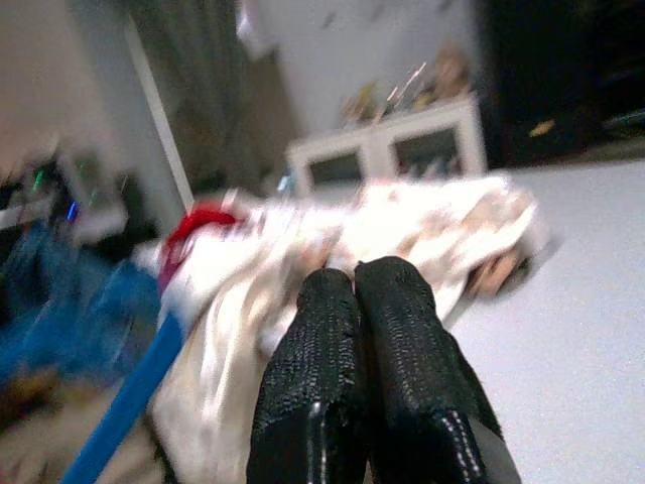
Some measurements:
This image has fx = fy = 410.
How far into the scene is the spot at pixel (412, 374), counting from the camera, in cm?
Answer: 5.9 centimetres.
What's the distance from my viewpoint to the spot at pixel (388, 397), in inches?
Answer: Its depth is about 2.3 inches.
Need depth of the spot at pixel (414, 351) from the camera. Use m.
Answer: Approximately 0.062 metres.
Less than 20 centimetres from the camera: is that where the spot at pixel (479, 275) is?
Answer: No.
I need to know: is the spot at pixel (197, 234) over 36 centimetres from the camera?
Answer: Yes.
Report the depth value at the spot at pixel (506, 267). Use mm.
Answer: Somewhere near 410 millimetres.
